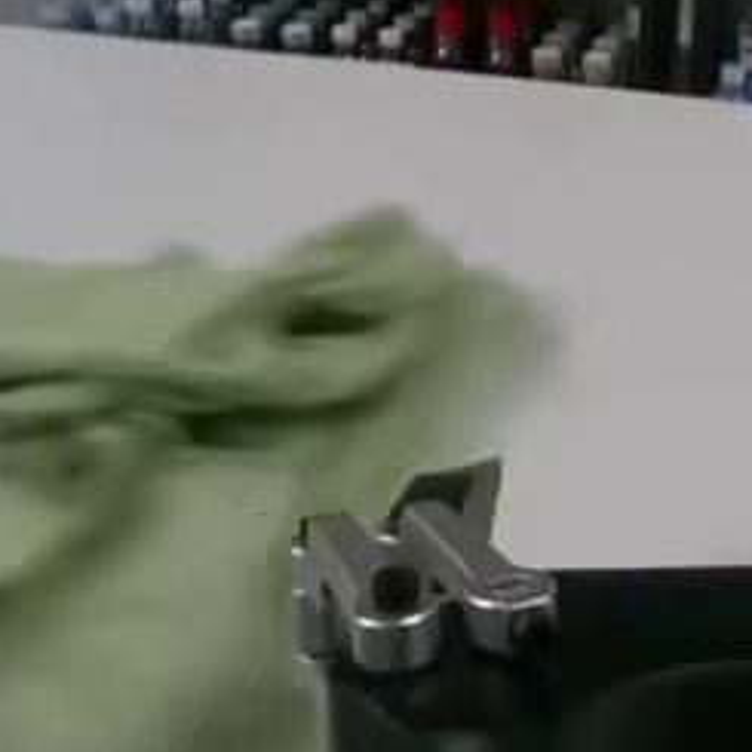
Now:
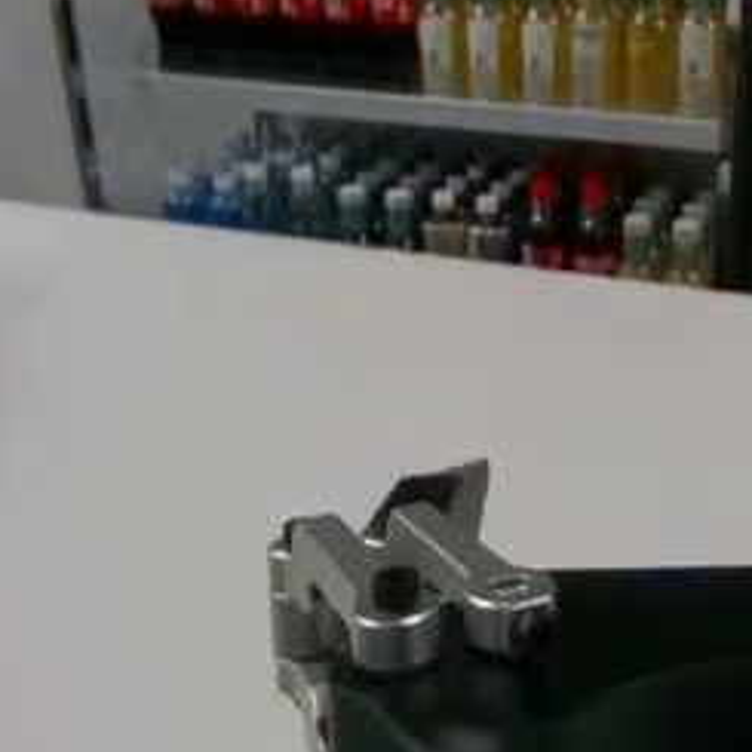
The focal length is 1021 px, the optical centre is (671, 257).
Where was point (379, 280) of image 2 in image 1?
[272, 87]
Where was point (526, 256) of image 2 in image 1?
hidden
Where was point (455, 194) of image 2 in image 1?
[357, 28]
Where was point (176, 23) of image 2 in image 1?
out of view
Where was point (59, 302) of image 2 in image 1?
out of view
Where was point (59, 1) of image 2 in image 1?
out of view
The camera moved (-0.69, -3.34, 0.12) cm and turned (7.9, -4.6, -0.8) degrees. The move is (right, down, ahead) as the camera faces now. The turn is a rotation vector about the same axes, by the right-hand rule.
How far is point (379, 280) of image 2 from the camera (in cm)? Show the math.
Same point in image 1: (272, 87)
Lens distortion: small
With the camera's turn undone = (272, 87) rotated by (-7.9, 4.6, 0.8) degrees = (370, 227)
Disparity in y = 227 - 280 = -53 px
Pixels from centre = 227 - 257 = -30 px
Depth = (focal length × move down - pixels from centre × move ahead) / disparity = (1021 × (-3.34) - (-30) × 0.12) / (-53) = (-3410.14 - (-3.6)) / (-53) = -3406.54 / (-53) = 64.3 cm
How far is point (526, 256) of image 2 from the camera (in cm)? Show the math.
Same point in image 1: hidden, so can't triangulate
Depth ≈ 144.3 cm
